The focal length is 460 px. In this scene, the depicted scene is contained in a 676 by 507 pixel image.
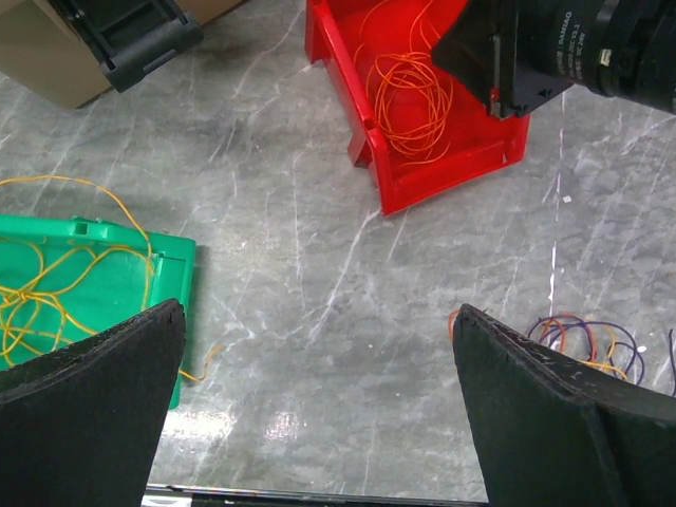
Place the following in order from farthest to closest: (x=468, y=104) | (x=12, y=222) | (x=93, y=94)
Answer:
1. (x=468, y=104)
2. (x=93, y=94)
3. (x=12, y=222)

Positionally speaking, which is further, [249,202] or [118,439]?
[249,202]

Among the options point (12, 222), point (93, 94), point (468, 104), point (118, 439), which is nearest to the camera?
point (118, 439)

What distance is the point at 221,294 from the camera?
1.164 feet

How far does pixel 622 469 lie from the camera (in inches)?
2.41

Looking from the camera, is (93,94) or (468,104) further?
(468,104)

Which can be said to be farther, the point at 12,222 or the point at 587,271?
the point at 587,271

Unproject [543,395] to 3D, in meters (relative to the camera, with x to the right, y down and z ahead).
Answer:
(0.038, 0.026, 0.084)

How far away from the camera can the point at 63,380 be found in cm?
8.3

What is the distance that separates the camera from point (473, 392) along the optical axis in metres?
0.125

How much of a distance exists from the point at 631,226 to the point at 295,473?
349 millimetres

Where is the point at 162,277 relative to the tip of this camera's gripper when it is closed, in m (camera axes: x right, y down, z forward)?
(-0.114, -0.002, 0.160)

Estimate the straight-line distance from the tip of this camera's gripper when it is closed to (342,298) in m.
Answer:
0.215

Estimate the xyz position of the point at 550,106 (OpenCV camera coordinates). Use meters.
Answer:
(0.183, -0.127, 0.391)

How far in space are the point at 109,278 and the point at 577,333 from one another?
0.379 m

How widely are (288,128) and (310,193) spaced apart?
0.056m

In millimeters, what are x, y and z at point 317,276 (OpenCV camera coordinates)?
(-16, 18, 363)

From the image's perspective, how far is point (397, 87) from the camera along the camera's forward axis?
1.229 feet

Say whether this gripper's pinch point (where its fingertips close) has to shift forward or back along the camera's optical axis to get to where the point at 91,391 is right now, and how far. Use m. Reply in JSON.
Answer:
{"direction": "back", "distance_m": 0.058}

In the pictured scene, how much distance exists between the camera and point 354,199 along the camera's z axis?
370 millimetres

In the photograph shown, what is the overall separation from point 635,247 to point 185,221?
37.8 centimetres

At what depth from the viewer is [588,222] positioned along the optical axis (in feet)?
1.272

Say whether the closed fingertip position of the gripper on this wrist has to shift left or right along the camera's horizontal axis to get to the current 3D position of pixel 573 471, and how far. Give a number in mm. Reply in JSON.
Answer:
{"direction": "right", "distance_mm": 44}

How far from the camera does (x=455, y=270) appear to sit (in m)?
0.374

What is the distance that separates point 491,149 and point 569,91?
0.401 ft

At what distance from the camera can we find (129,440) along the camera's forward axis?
108 millimetres

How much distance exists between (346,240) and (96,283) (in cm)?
19.4
